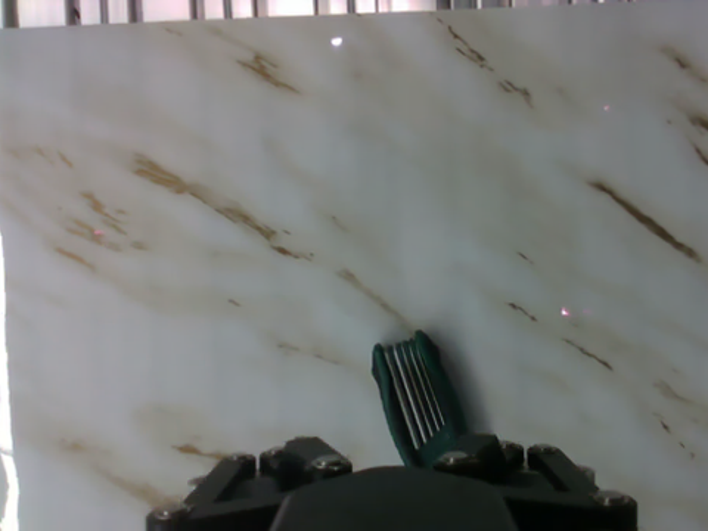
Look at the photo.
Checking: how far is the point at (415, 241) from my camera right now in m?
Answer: 0.44
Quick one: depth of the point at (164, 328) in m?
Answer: 0.45
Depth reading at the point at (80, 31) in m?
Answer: 0.44
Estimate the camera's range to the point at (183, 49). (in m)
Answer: 0.44
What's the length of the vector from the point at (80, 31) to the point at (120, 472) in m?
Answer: 0.29
